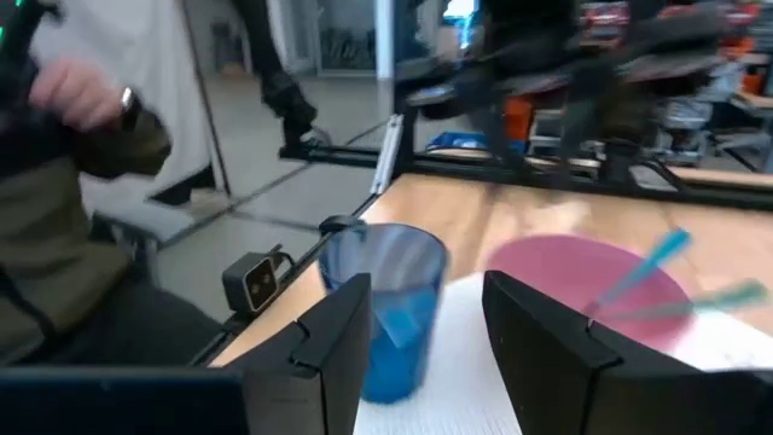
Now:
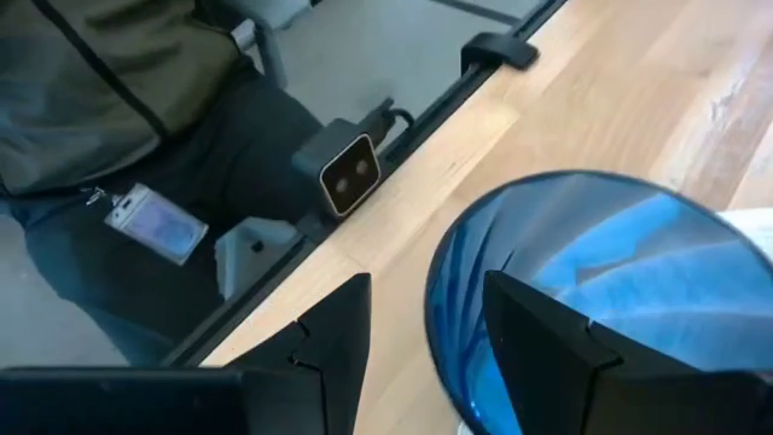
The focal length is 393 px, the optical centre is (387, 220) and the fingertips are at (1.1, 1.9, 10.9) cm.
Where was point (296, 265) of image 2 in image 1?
[225, 347]
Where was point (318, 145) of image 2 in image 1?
[238, 264]
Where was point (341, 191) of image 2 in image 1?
[255, 293]
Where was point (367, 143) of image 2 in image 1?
[269, 264]
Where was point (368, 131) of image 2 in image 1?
[270, 256]
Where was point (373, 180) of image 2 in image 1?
[274, 290]
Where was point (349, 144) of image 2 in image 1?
[260, 261]
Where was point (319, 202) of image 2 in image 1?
[240, 301]
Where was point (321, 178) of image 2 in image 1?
[244, 279]
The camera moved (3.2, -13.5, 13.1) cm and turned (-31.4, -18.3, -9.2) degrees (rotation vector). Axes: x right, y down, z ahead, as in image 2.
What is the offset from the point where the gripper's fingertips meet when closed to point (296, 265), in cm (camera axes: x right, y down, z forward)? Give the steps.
Match in image 1: (225, 347)
Lens distortion: small
With the camera's turn undone = (225, 347) rotated by (31.4, 18.3, 9.2) degrees = (362, 108)
Parallax in y = 108 - 265 = -157 px
Pixels from centre = 108 - 220 = -112 px
Depth = (focal length * move down - pixels from centre * move ahead) / parallax = (393 * (-13.5) - (-112) * 13.1) / (-157) = (-5305.5 - (-1467.2)) / (-157) = -3838.3 / (-157) = 24.4 cm
Right of the camera = (x - centre x) * depth / focal length = (296 - 387) * 24.4 / 393 = -5.6 cm
Down from the camera = (y - centre y) * depth / focal length = (265 - 220) * 24.4 / 393 = 2.8 cm
From the fingertips = (right, down, depth) - fingertips = (-5.6, 2.8, 24.4) - (1.1, 1.9, 10.9) = (-6.7, 0.9, 13.5) cm
Between the fingers? no
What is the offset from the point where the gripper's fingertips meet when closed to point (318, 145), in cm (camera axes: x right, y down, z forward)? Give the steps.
Match in image 1: (238, 264)
Lens distortion: small
With the camera's turn undone = (238, 264) rotated by (31.4, 18.3, 9.2) degrees = (377, 24)
Parallax in y = 24 - 145 = -121 px
Pixels from centre = 24 - 220 = -196 px
Depth = (focal length * move down - pixels from centre * move ahead) / parallax = (393 * (-13.5) - (-196) * 13.1) / (-121) = (-5305.5 - (-2567.6)) / (-121) = -2737.9 / (-121) = 22.6 cm
Right of the camera = (x - centre x) * depth / focal length = (318 - 387) * 22.6 / 393 = -4.0 cm
Down from the camera = (y - centre y) * depth / focal length = (145 - 220) * 22.6 / 393 = -4.3 cm
From the fingertips = (right, down, depth) - fingertips = (-4.0, -4.3, 22.6) - (1.1, 1.9, 10.9) = (-5.1, -6.2, 11.7) cm
Between the fingers? no
